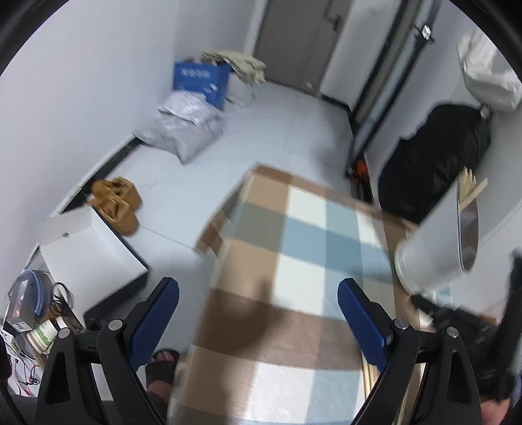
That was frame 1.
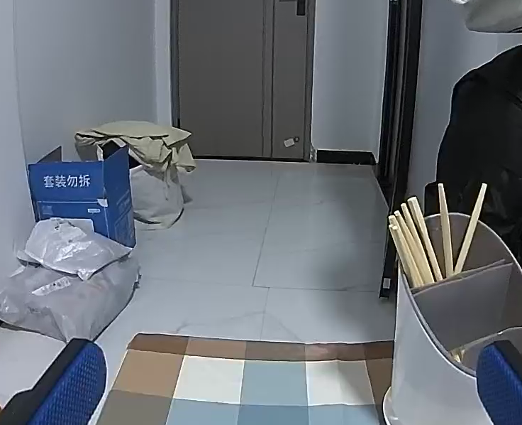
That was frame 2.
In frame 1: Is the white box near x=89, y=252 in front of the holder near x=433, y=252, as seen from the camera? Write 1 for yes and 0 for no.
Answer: 0
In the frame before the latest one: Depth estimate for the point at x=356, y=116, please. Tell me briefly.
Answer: Estimated at 182.3 cm.
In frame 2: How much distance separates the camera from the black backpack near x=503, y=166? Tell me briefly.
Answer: Approximately 50.5 cm.
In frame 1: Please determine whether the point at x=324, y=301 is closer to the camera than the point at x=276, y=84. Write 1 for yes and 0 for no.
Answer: 1
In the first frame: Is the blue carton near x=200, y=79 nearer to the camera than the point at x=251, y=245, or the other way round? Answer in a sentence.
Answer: The nearer one is the point at x=251, y=245.
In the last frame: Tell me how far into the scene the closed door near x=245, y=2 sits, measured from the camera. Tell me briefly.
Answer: Estimated at 235.1 cm.
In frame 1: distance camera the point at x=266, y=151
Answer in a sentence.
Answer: I'd say 112.1 cm.
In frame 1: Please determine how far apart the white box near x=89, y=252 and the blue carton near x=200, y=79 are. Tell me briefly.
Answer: Approximately 100.8 cm.
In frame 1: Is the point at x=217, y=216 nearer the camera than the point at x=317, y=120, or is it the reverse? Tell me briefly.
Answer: Looks like the point at x=217, y=216.
